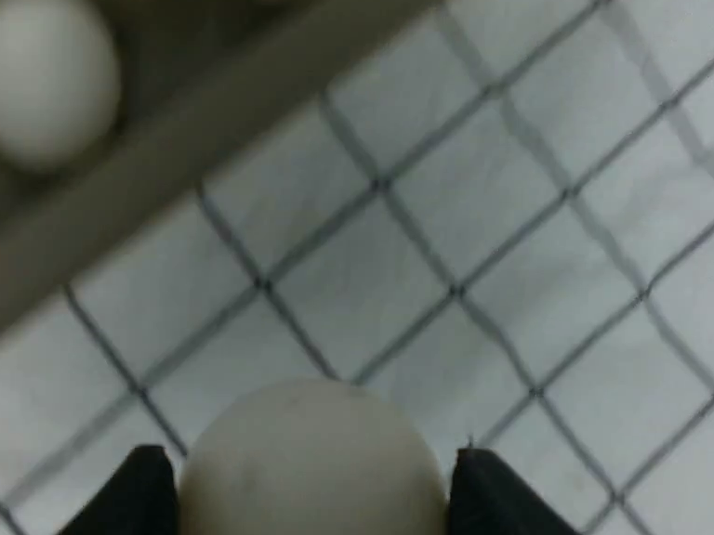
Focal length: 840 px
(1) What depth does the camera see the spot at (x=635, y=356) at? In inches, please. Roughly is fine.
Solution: about 10 in
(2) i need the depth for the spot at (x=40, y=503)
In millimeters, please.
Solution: about 211 mm
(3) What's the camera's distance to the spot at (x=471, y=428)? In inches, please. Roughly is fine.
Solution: about 10 in
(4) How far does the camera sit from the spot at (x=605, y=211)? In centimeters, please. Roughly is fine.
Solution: about 26 cm
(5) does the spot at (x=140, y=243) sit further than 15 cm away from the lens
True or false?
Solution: true
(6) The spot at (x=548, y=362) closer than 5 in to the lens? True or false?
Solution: false
